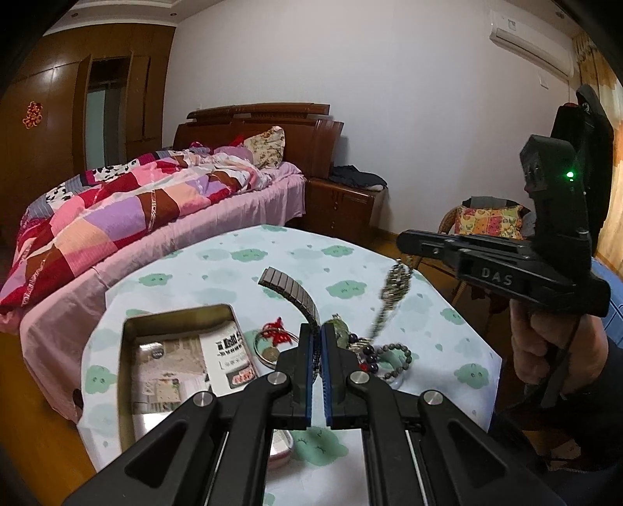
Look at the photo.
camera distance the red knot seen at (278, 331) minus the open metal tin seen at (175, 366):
3.1 in
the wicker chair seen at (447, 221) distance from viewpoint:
45.8 in
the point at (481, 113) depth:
46.8 in
